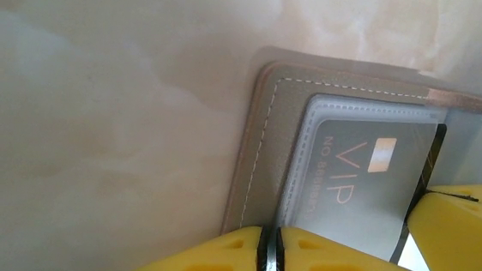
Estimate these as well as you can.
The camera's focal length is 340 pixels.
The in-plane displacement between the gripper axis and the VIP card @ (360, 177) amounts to 2.6 centimetres to the right and 1.3 centimetres up.
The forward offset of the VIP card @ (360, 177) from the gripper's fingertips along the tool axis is 1.3 centimetres.
